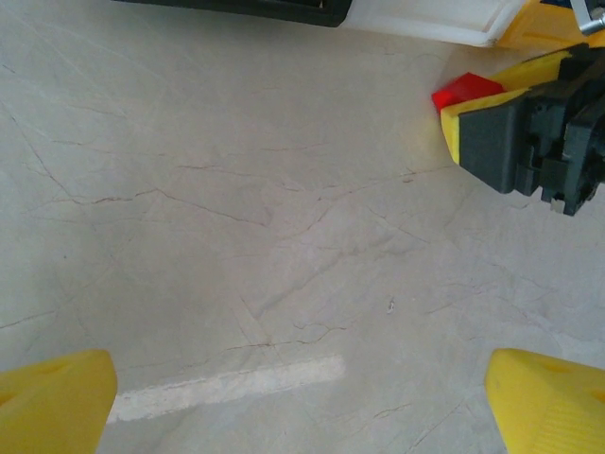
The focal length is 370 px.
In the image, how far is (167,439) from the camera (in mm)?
186

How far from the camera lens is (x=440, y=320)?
0.27 metres

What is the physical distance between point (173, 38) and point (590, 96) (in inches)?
8.41

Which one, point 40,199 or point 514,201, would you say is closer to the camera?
point 40,199

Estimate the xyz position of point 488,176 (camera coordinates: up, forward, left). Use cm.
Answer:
(3.2, 22.8, -11.8)

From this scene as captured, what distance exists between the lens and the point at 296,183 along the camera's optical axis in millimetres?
216

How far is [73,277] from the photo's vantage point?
167 mm

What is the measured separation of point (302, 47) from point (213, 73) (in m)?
0.06

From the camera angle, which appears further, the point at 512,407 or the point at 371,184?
the point at 371,184

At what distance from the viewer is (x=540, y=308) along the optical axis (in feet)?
1.05

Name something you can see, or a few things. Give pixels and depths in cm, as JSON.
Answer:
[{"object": "pale marbled tabletop", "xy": [236, 189], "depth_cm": 20.0}]

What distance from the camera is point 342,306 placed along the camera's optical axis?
231 millimetres

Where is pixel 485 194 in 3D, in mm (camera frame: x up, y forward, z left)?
(26, 287, -147)

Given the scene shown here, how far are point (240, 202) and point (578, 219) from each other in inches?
12.91

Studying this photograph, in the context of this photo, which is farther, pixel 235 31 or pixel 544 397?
pixel 235 31

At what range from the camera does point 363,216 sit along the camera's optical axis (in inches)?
9.32

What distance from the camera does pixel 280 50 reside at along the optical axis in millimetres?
210
